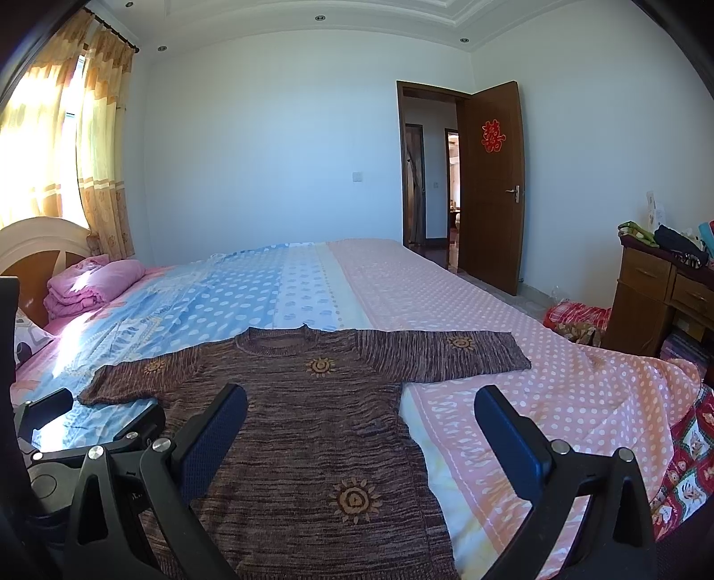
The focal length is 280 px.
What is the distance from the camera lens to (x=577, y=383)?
330 millimetres

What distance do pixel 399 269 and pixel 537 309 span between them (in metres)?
1.582

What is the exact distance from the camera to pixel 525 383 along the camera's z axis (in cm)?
36.1

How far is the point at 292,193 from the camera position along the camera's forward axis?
7.134 feet

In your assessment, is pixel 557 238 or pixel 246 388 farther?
pixel 557 238

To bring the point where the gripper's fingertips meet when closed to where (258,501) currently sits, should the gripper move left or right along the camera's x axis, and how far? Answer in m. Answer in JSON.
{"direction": "left", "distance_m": 0.109}

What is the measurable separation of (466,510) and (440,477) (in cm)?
5.2

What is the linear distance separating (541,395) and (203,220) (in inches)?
100.19

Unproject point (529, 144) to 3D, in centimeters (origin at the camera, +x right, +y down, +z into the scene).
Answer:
(143.2, -136.7, 167.7)

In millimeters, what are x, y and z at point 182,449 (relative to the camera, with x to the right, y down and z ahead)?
(-56, 45, 65)

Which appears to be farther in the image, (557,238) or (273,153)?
(273,153)

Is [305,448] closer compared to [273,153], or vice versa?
[305,448]

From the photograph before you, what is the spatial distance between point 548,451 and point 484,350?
0.426 meters

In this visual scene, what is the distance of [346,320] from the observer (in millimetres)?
618

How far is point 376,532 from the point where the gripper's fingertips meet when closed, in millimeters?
196

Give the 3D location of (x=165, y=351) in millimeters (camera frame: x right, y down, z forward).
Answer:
(-450, 104, 515)

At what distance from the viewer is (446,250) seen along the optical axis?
4.213 metres

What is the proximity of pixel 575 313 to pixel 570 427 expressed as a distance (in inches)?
61.51

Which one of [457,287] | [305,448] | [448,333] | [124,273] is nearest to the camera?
[305,448]

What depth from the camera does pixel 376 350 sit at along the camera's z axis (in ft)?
1.556

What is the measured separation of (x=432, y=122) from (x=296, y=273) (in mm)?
4073

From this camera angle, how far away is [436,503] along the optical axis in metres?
0.221

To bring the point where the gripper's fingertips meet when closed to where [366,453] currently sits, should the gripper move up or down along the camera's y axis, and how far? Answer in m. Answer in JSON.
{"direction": "down", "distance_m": 0.132}

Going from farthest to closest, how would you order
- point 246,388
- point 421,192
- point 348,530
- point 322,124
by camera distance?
point 421,192 > point 322,124 > point 246,388 > point 348,530

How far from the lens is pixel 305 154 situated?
207.1 cm

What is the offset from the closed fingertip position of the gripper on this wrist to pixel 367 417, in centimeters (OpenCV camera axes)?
(1.0, 10.4, 20.0)

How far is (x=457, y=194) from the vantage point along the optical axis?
414.5 cm
